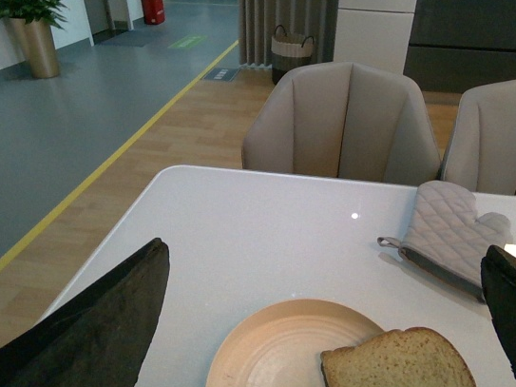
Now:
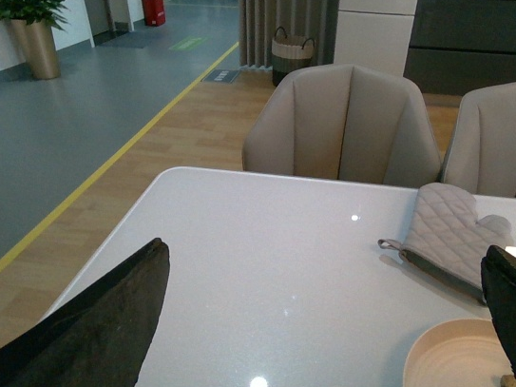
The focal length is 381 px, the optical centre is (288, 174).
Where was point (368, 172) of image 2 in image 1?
[367, 170]
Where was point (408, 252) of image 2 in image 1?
[407, 250]
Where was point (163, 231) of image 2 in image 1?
[163, 230]
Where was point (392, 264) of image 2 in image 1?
[392, 262]
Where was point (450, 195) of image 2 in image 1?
[450, 193]
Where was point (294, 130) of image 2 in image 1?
[293, 128]
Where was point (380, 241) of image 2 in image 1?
[379, 239]
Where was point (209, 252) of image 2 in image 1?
[208, 250]
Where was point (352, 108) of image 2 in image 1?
[351, 106]
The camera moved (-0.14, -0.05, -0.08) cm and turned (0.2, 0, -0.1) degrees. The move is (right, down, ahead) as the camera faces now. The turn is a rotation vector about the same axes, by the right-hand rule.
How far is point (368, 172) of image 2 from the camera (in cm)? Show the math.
Match in image 1: (367, 170)
Lens distortion: small
Corrected for the turn = (367, 170) rotated by (-0.2, 0, 0.1) degrees = (367, 171)
Parallax in x = 367 − 368 = -1 px, too small to triangulate
Depth by eye ≈ 90.5 cm
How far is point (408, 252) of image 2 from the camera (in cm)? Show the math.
Match in image 1: (407, 250)
Lens distortion: small
Corrected for the turn = (407, 250) rotated by (-0.2, 0, 0.1) degrees = (407, 252)
Parallax in x = 407 − 408 = -1 px, too small to triangulate
Depth by eye ≈ 56.3 cm
